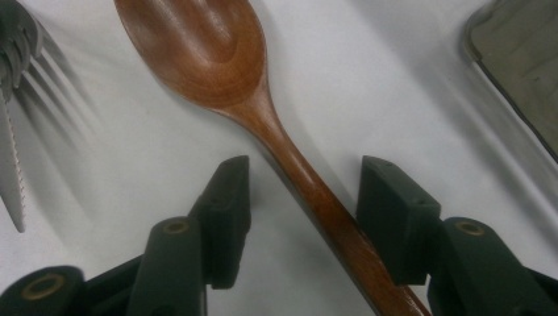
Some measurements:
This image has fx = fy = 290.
Ranking the point at (183,229) and the wooden spoon at (263,119) by depth, the farther comes out as the wooden spoon at (263,119).
Ranking the point at (428,219) and the point at (506,28) by depth, the farther comes out as the point at (506,28).
Ranking the point at (454,149) and the point at (221,249) by depth, the farther comes out as the point at (454,149).
